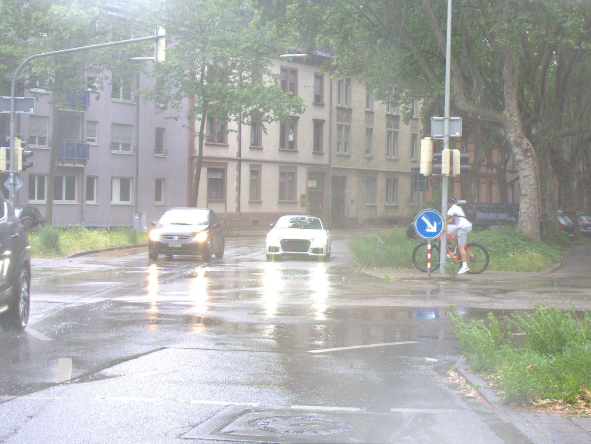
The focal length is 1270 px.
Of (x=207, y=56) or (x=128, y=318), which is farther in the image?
(x=207, y=56)

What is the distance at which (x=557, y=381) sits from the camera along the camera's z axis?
10.1 metres

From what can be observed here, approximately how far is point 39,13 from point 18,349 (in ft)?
142

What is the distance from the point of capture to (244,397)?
9.61 meters

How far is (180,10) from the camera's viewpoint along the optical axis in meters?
65.6

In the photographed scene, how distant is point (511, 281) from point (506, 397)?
1806 cm

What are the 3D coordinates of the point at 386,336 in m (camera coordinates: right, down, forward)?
(1.98, 2.46, 27.58)

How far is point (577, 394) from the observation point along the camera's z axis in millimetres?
9556

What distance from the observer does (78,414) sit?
8.53 m

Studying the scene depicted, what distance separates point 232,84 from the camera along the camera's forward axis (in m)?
62.5

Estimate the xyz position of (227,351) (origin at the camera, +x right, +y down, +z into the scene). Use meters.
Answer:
(-0.67, 1.26, 12.39)

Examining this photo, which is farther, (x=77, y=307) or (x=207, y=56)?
(x=207, y=56)

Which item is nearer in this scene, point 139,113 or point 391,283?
point 391,283

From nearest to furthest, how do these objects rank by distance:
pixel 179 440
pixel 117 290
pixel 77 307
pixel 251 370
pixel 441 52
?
pixel 179 440 → pixel 251 370 → pixel 77 307 → pixel 117 290 → pixel 441 52

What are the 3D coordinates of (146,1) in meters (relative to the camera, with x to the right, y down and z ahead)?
(-6.95, -10.17, 58.70)

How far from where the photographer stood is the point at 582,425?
8.81m

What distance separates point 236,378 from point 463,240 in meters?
20.6

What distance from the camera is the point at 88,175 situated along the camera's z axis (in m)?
64.9

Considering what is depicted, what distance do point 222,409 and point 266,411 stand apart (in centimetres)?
31

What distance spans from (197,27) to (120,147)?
946cm

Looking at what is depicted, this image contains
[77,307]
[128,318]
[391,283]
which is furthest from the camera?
[391,283]

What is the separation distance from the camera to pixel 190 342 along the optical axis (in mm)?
12948

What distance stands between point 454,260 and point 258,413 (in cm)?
2134
